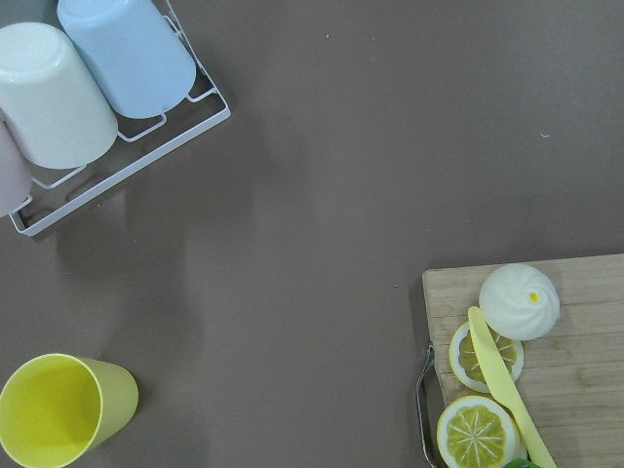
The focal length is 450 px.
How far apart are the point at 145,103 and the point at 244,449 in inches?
11.32

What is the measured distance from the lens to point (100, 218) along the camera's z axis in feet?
1.410

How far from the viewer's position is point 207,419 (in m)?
0.379

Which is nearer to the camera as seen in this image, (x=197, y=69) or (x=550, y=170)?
(x=550, y=170)

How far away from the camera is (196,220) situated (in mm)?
424

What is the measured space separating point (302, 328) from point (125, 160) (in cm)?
23.8

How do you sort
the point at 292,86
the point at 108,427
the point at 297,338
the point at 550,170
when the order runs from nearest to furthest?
1. the point at 108,427
2. the point at 297,338
3. the point at 550,170
4. the point at 292,86

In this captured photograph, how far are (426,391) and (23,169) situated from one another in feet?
1.192

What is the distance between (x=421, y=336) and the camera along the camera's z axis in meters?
0.386

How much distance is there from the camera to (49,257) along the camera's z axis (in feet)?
1.389

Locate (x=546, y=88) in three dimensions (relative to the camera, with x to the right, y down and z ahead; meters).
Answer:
(0.226, -0.143, 0.437)

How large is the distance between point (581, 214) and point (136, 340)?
1.346 feet

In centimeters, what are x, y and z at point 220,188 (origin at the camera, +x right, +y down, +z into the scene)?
(-8.7, -4.6, 43.1)

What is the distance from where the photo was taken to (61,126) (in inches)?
12.60

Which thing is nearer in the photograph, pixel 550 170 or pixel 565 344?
pixel 565 344

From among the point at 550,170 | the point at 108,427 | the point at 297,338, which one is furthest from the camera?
the point at 550,170

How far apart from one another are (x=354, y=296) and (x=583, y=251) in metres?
0.205

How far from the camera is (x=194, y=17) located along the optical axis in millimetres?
480

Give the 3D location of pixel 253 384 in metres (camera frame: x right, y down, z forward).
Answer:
(-0.049, 0.125, 0.384)

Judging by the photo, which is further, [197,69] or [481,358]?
[197,69]

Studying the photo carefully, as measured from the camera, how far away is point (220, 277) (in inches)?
16.10

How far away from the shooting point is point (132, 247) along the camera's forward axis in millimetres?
421

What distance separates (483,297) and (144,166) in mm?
330
